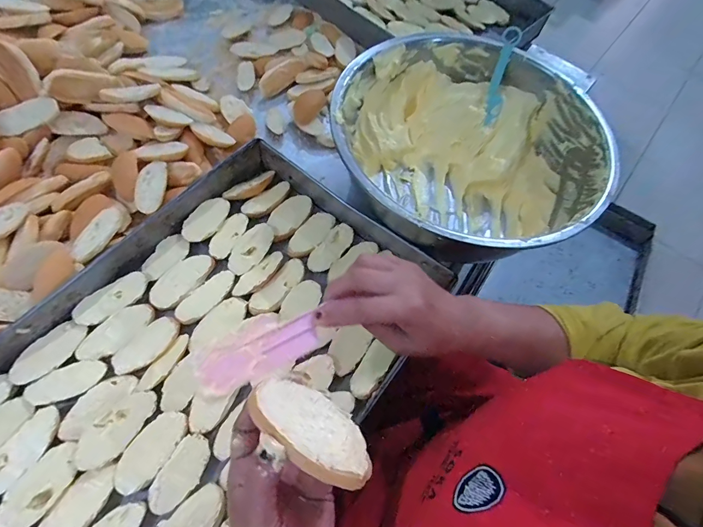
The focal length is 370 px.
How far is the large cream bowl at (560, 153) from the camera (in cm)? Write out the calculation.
Edges: (335, 146), (616, 146)
Actual size ≈ 42.6 cm
Apparent size = 616 - 335 = 281 px
Distance = focal length * actual size / apparent size = 370 * 42.6 / 281 = 56.1 cm
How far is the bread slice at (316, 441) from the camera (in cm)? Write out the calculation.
Edges: (253, 389), (370, 476)
Actual size ≈ 9.6 cm
Apparent size = sqrt((370 - 253)^2 + (476 - 389)^2) = 146 px
Distance = focal length * actual size / apparent size = 370 * 9.6 / 146 = 24.3 cm
